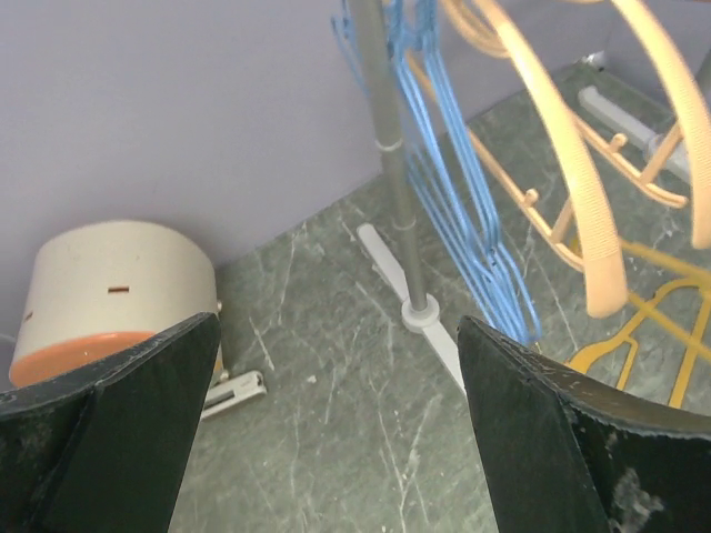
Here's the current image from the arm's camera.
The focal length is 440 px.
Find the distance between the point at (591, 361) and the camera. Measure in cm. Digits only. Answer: 60
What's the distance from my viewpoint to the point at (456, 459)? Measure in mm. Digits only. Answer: 571
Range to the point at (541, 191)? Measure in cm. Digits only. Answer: 75
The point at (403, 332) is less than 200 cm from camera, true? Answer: yep
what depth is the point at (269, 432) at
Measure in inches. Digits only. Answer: 25
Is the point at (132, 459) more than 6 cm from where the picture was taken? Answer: yep
